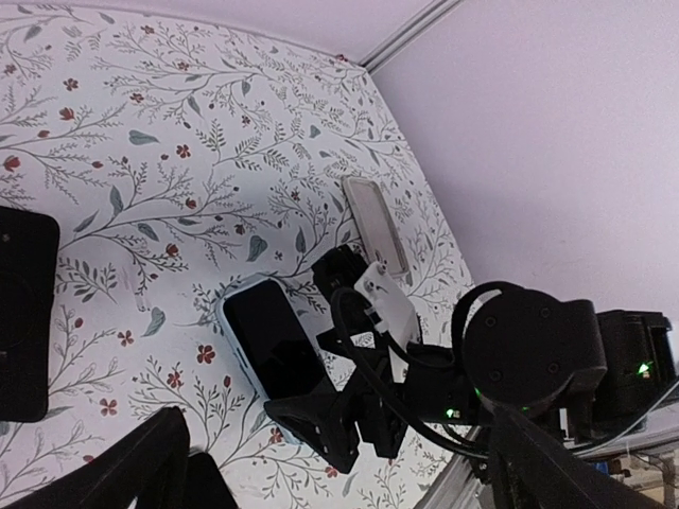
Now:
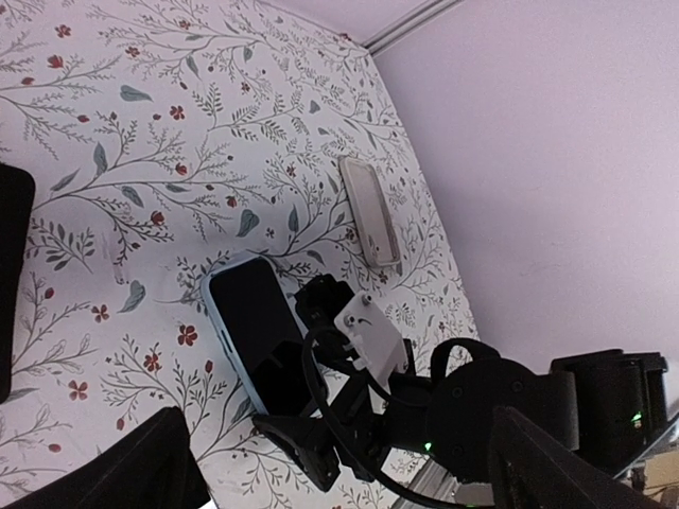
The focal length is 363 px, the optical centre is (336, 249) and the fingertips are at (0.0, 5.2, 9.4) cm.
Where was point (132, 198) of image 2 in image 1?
[147, 234]
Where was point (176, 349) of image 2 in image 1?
[196, 367]
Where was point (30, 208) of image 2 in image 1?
[56, 248]
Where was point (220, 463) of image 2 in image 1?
[241, 470]
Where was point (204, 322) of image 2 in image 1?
[220, 342]
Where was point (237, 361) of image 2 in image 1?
[252, 374]
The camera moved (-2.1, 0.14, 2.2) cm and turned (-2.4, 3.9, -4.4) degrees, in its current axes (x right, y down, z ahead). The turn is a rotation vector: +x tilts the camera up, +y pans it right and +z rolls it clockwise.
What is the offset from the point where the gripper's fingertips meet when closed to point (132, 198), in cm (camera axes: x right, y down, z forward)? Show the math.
In image 1: (147, 234)
Lens distortion: too large to triangulate
Depth ≈ 24.7 cm
Right of the camera ≈ -15.7 cm
Down from the camera ≈ -3.9 cm
From the fingertips = (right, down, depth) - fingertips = (-15.7, -3.9, 24.7) - (0.0, 5.2, 9.4) = (-15.7, -9.1, 15.3) cm
If I closed now, would that point be between the fingertips? no
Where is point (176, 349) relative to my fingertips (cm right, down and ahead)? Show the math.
In image 1: (196, 367)
Lens distortion: large, but it mostly cancels out here
With the camera's turn undone = (196, 367) rotated by (2.4, -3.9, 4.4) degrees = (160, 341)
Disparity in x = 160 - 176 = -16 px
Pixels from centre = 160 - 336 = -176 px
Depth = (focal length * move right - pixels from centre * move ahead) / disparity = (363 * (-2.1) - (-176) * 2.2) / (-16) = (-762.3 - (-387.2)) / (-16) = -375.1 / (-16) = 23.4 cm
Right of the camera ≈ -11.3 cm
Down from the camera ≈ 7.1 cm
From the fingertips = (right, down, depth) - fingertips = (-11.3, 7.1, 23.4) - (0.0, 5.2, 9.4) = (-11.3, 1.9, 14.0) cm
If I closed now, would that point be between the fingertips? no
